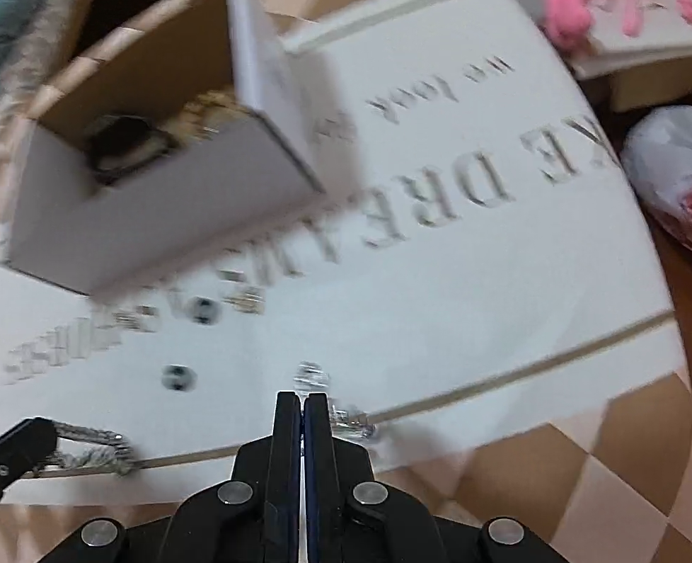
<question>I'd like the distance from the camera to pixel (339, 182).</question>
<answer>Looking through the camera, pixel (339, 182) is about 21.6cm away.</answer>
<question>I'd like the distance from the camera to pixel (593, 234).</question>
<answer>Looking through the camera, pixel (593, 234) is about 16.9cm away.</answer>
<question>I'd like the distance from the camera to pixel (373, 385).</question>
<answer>Looking through the camera, pixel (373, 385) is about 18.1cm away.</answer>
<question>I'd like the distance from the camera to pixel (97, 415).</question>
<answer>Looking through the camera, pixel (97, 415) is about 22.4cm away.</answer>
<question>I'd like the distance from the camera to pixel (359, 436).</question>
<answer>Looking through the camera, pixel (359, 436) is about 17.6cm away.</answer>
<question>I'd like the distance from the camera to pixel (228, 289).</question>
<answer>Looking through the camera, pixel (228, 289) is about 21.9cm away.</answer>
